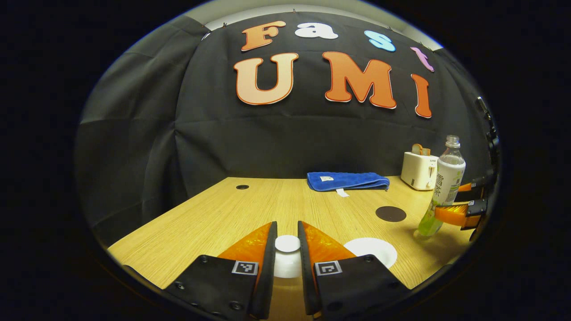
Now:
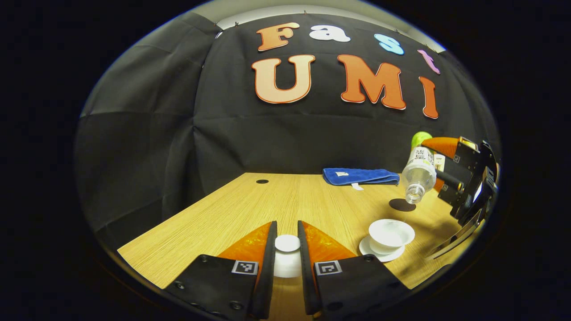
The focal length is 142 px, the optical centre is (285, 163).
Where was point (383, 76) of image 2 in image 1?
[372, 73]
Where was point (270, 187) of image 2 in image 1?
[249, 193]
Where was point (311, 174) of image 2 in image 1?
[294, 179]
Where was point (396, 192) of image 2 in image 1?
[385, 199]
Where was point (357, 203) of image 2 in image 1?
[341, 212]
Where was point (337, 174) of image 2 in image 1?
[321, 178]
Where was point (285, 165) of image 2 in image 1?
[267, 169]
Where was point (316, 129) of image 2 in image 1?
[299, 130]
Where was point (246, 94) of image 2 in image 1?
[228, 96]
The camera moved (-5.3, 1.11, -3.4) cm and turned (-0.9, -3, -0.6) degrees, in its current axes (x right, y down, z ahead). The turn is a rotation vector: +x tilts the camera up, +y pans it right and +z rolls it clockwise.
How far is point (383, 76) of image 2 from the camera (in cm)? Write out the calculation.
Same point in image 1: (372, 73)
Lens distortion: too large to triangulate
Depth by eye ≈ 45.9 cm
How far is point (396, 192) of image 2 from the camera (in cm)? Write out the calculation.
Same point in image 1: (385, 199)
Lens distortion: too large to triangulate
Depth by eye ≈ 41.9 cm
